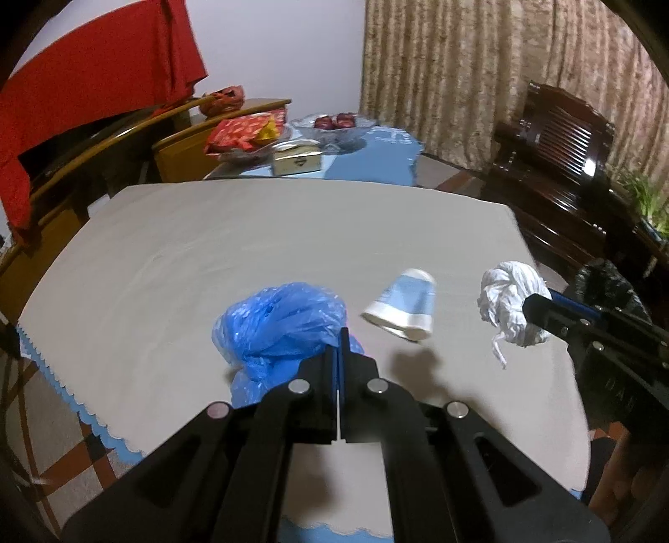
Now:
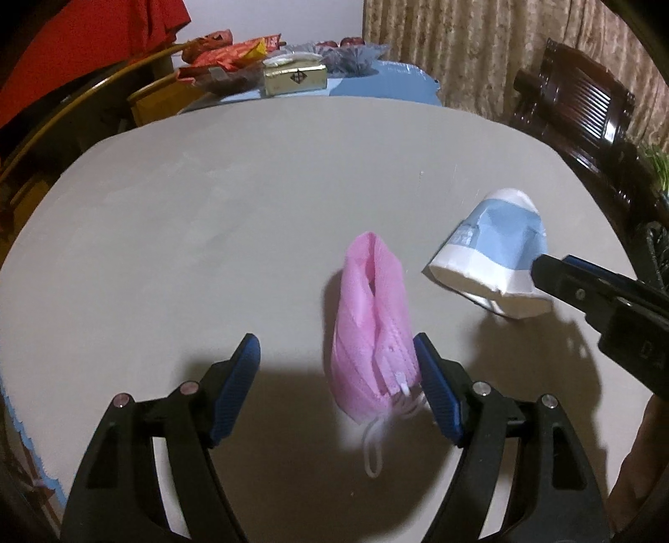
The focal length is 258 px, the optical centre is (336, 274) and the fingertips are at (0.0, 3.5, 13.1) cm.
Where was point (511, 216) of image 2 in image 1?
[412, 285]
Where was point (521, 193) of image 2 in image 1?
[421, 271]
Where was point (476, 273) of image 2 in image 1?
[386, 316]
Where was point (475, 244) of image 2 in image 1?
[388, 301]
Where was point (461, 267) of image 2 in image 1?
[378, 313]
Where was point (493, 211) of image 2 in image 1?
[401, 282]
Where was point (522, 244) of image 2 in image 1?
[418, 300]
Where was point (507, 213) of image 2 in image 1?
[410, 283]
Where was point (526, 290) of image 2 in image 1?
[416, 325]
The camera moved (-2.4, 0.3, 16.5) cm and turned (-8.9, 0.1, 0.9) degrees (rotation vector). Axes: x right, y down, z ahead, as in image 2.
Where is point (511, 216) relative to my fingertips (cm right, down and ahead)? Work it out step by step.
Match in image 1: (412, 285)
Lens distortion: too large to triangulate
Estimated depth ≈ 14.0 cm
Right of the camera ≈ 11.7 cm
Down from the camera ≈ -3.9 cm
Offset = (right, down, depth) - fingertips = (11.7, -3.9, 14.0) - (0.0, 3.5, 13.1) = (11.7, -7.4, 0.9) cm
Between the fingers? no
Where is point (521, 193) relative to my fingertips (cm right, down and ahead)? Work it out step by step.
Match in image 1: (421, 271)
Lens distortion: too large to triangulate
Estimated depth ≈ 13.8 cm
Right of the camera ≈ 12.9 cm
Down from the camera ≈ -5.6 cm
Offset = (right, down, depth) - fingertips = (12.9, -5.6, 13.8) - (0.0, 3.5, 13.1) = (12.9, -9.1, 0.7) cm
Between the fingers? no
